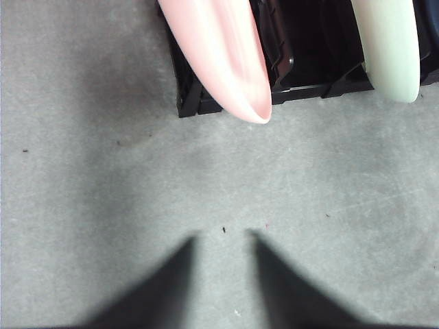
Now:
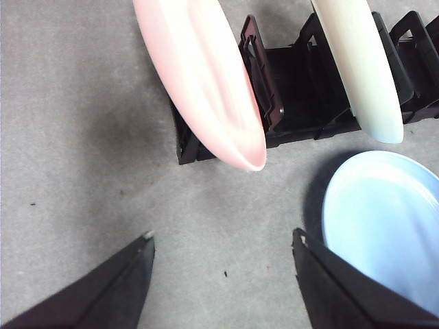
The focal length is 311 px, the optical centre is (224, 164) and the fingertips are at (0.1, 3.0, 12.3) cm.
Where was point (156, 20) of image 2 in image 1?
out of view
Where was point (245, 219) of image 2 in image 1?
[246, 177]
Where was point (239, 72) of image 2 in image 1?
[246, 19]
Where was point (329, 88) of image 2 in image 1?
[341, 40]
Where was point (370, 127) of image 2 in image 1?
[385, 82]
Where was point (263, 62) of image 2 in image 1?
[273, 6]
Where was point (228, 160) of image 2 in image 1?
[234, 112]
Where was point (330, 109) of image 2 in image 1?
[341, 65]
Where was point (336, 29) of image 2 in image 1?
out of view
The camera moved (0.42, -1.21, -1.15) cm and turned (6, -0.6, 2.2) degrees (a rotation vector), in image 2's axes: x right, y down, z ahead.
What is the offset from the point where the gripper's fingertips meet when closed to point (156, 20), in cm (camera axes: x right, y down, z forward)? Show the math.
Same point in image 1: out of view, so can't triangulate
Depth ≈ 15.6 cm
Right of the camera = (x - centre x) * depth / focal length = (156 - 224) * 15.6 / 311 = -3.4 cm
Down from the camera = (y - centre y) * depth / focal length = (20 - 164) * 15.6 / 311 = -7.2 cm
From the fingertips = (right, down, depth) - fingertips = (-3.4, -7.2, 15.6) - (0.1, 3.0, 12.3) = (-3.5, -10.2, 3.3) cm
If I closed now, would that point be between the fingertips? no
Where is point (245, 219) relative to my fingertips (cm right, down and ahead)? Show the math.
Same point in image 1: (246, 177)
Lens distortion: small
Corrected for the turn = (246, 177) rotated by (-6, 0.6, -2.2) degrees = (251, 209)
Parallax in y = 209 - 219 = -10 px
Pixels from centre = 209 - 164 = 45 px
Depth = (focal length * move down - pixels from centre * move ahead) / parallax = (311 * (-1.21) - 45 * (-1.15)) / (-10) = (-376.31 - (-51.75)) / (-10) = -324.56 / (-10) = 32.5 cm
Right of the camera = (x - centre x) * depth / focal length = (245 - 224) * 32.5 / 311 = 2.2 cm
Down from the camera = (y - centre y) * depth / focal length = (219 - 164) * 32.5 / 311 = 5.7 cm
From the fingertips = (right, down, depth) - fingertips = (2.2, 5.7, 32.5) - (0.1, 3.0, 12.3) = (2.1, 2.7, 20.2) cm
If I closed now, would that point be between the fingertips? no
